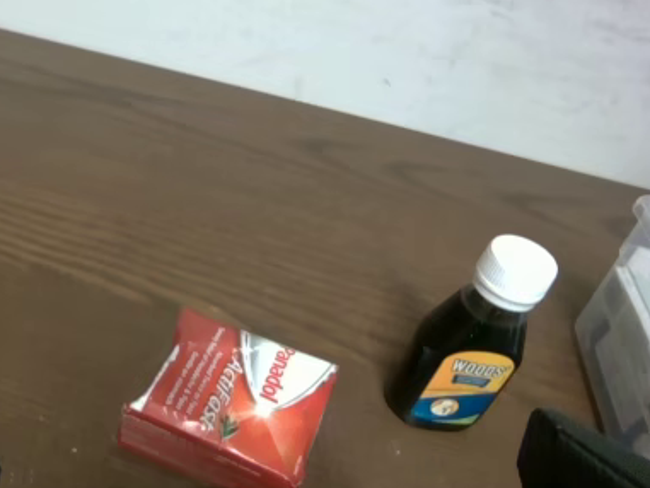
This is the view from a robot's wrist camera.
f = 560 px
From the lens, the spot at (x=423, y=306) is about 38.9 cm away.
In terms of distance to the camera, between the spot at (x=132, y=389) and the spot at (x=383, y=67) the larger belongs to the spot at (x=383, y=67).
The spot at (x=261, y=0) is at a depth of 55.7 cm.
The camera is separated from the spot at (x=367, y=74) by 59.1 cm.
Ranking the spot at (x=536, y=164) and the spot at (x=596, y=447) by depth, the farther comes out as the spot at (x=536, y=164).
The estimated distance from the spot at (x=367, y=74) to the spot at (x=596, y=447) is 54.8 cm.
